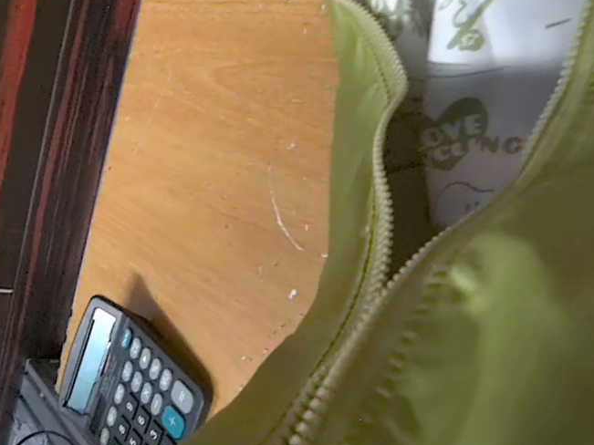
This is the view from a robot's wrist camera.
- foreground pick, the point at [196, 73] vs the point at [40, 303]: the point at [196, 73]
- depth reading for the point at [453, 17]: 27.2cm
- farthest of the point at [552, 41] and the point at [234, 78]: the point at [234, 78]
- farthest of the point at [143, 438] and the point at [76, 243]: the point at [76, 243]
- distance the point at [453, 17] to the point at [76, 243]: 52.8cm
